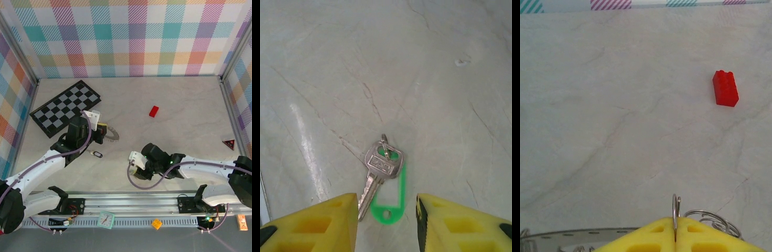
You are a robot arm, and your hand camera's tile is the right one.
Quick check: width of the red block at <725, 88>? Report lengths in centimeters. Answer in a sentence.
The red block at <725, 88> measures 3.6 centimeters across.
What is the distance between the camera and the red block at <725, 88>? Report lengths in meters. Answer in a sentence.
The red block at <725, 88> sits 0.379 meters from the camera.
